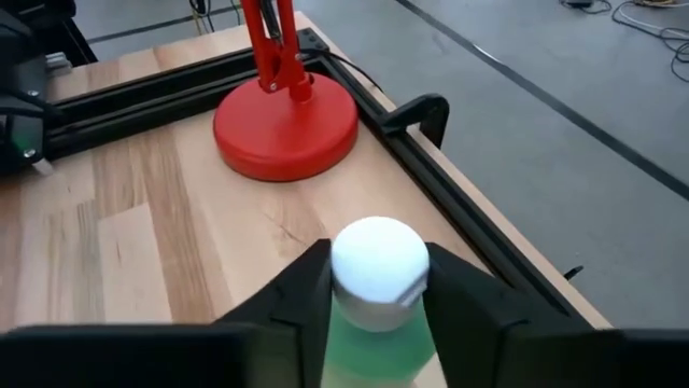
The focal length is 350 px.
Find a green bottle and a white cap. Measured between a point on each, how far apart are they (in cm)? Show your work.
Green bottle: pixel (381, 349), depth ≈ 10.4 cm
White cap: pixel (379, 254), depth ≈ 9.4 cm
Offset in the image plane ≈ 3.0 cm
Depth offset = 10.4 - 9.4 = 1.0 cm
Distance = √(offset in the image plane² + depth offset²) = √(3.0² + 1.0²) = 3.2 cm
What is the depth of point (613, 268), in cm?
120.5
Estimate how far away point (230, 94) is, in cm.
37.3
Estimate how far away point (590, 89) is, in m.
1.834
